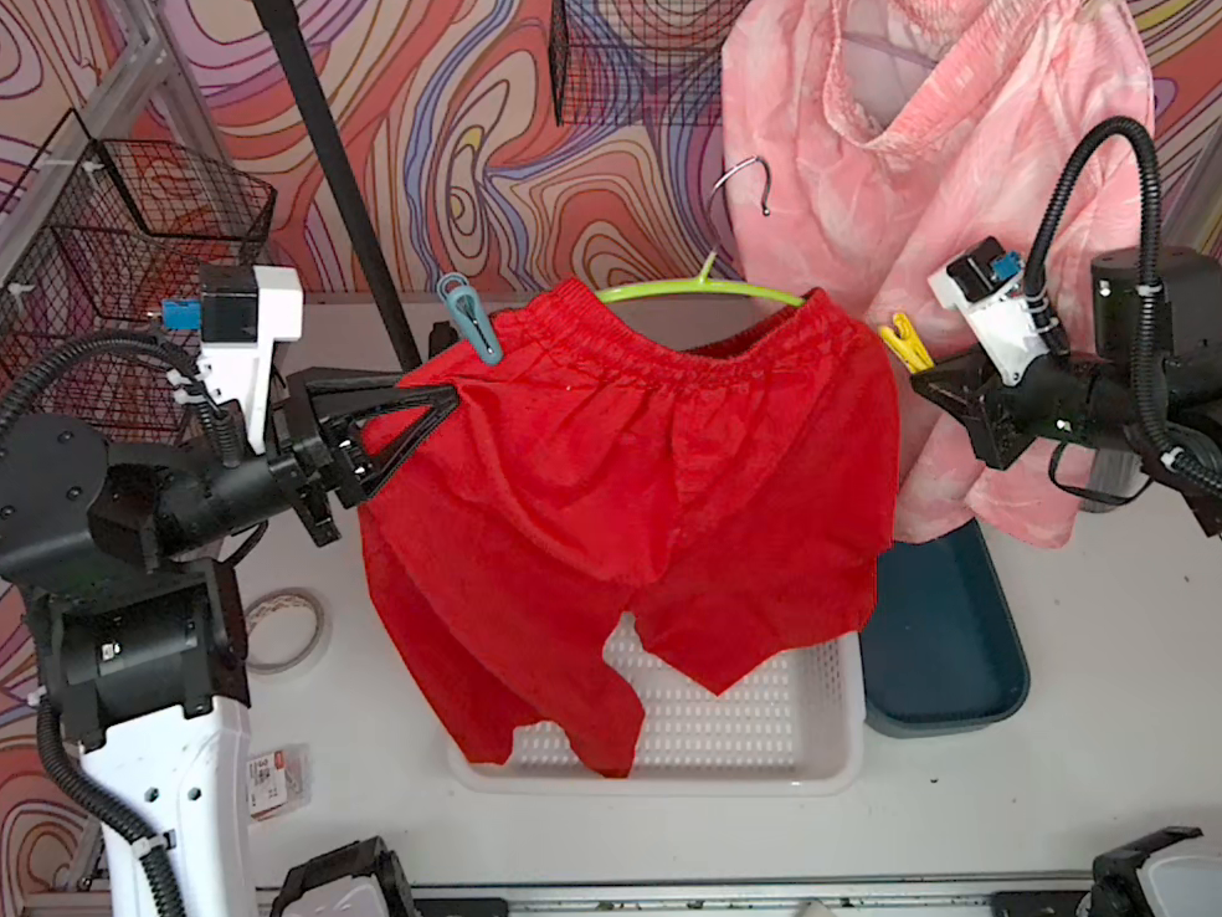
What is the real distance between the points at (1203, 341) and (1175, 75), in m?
0.654
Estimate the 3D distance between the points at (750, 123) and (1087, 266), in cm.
36.0
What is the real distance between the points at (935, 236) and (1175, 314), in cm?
18.0
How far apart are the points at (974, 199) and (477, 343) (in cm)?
34.7
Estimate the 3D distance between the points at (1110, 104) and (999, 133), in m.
0.067
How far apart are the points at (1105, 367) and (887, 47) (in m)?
0.324
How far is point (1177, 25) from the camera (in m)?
0.986
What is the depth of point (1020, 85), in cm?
56.8
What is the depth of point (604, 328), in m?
0.535
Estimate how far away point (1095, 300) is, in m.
0.534
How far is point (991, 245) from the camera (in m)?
0.596
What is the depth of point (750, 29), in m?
0.790
